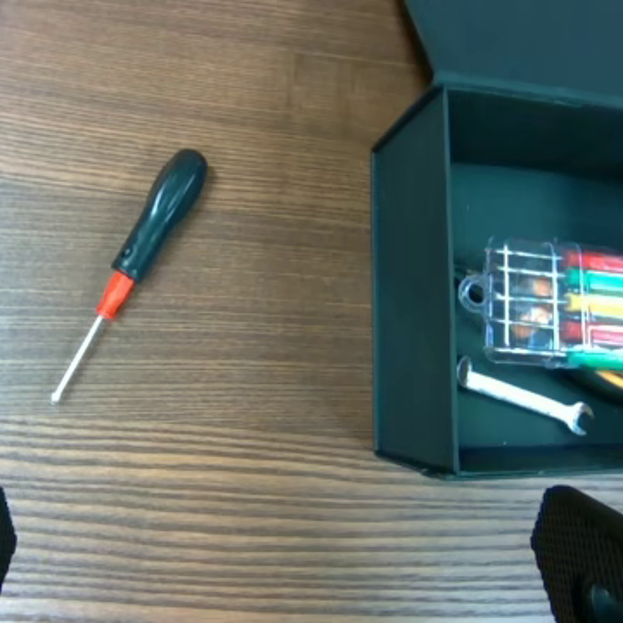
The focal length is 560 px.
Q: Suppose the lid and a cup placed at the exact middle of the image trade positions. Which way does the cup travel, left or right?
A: Right
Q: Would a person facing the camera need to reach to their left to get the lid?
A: Yes
